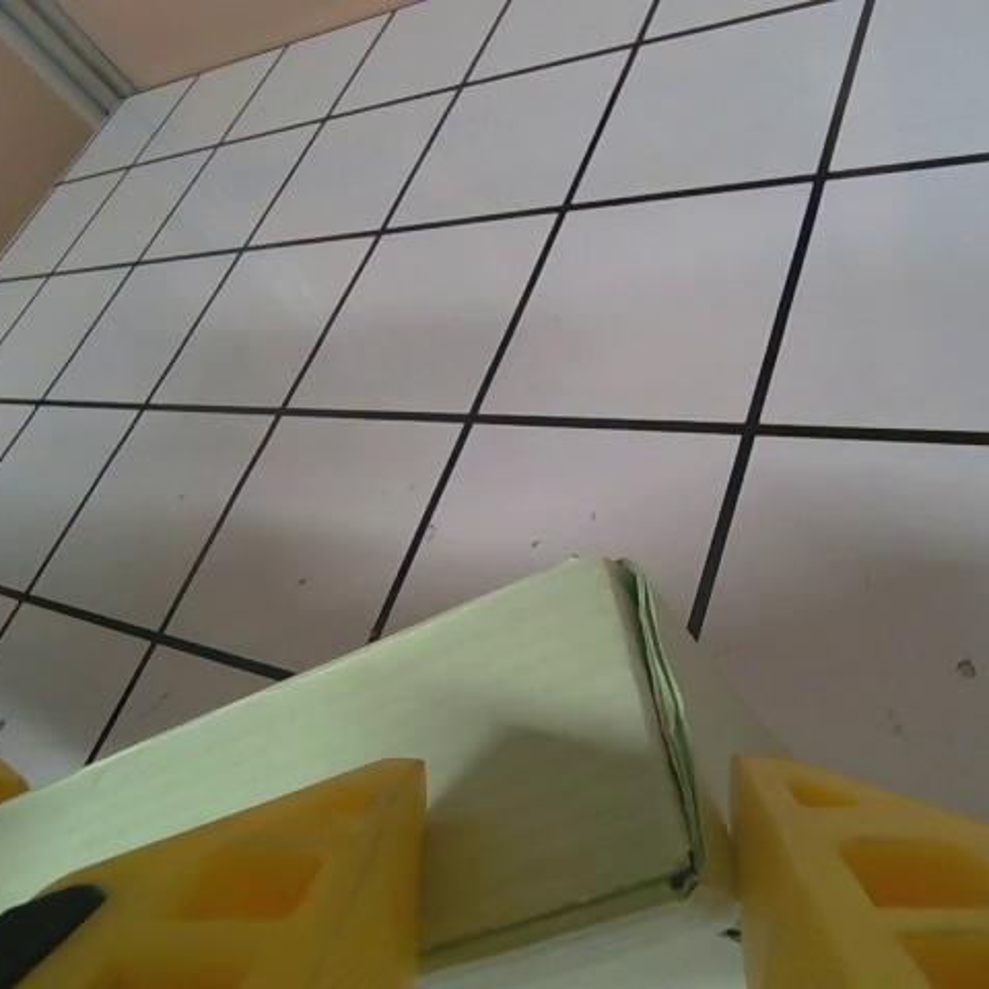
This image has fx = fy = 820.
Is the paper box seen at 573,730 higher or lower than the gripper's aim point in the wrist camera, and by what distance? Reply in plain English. A correction of 0.8 centimetres up.
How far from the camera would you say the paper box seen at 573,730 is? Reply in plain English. Looks like 9.2 centimetres.
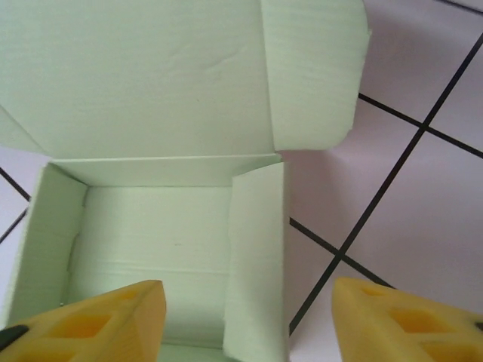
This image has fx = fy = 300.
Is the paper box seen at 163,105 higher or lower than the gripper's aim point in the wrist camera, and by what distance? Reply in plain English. A correction of 4.3 centimetres up.
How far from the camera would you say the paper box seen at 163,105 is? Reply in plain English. Looks like 14.1 centimetres.
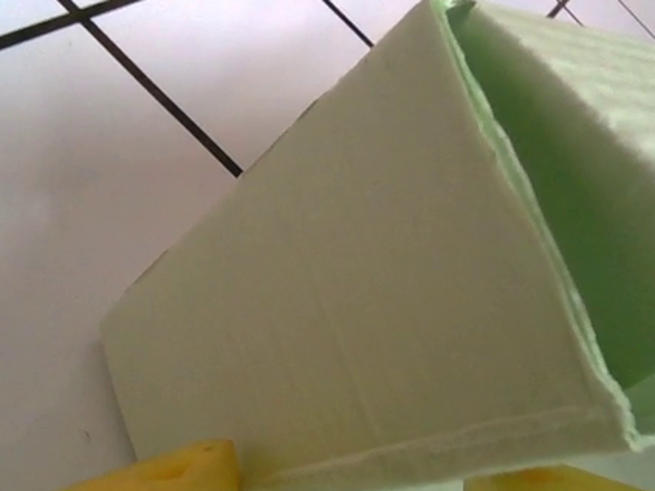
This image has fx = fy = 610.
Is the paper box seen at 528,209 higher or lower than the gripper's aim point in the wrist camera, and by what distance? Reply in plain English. A correction of 5.0 centimetres up.
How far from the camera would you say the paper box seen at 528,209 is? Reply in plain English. Looks like 5.6 centimetres.
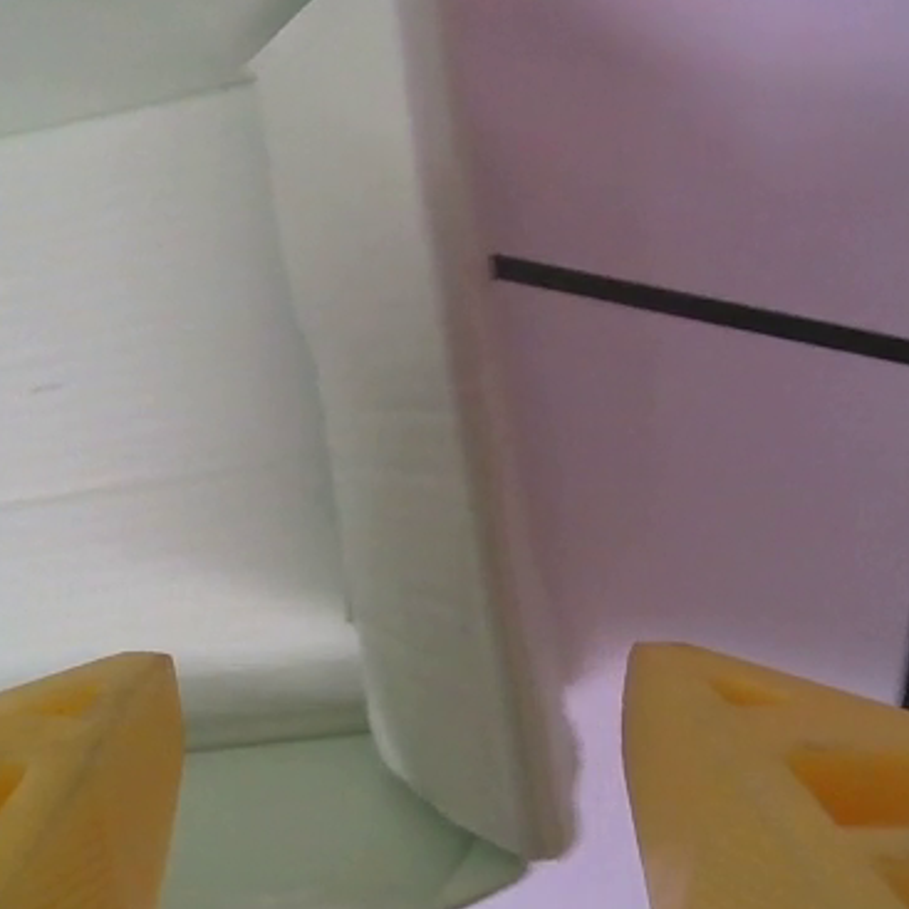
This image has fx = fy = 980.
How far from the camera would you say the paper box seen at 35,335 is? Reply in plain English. Looks like 16.5 centimetres.
